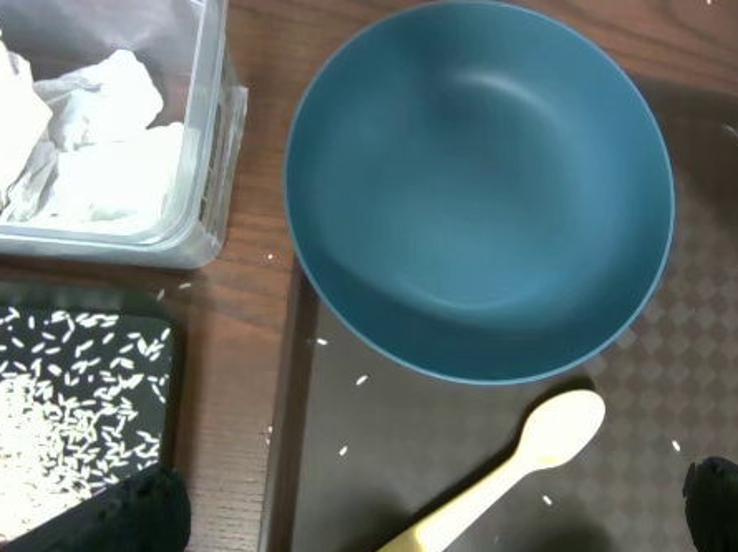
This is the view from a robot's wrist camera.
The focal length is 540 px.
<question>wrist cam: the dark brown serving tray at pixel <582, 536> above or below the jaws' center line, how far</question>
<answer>18.1 centimeters down</answer>
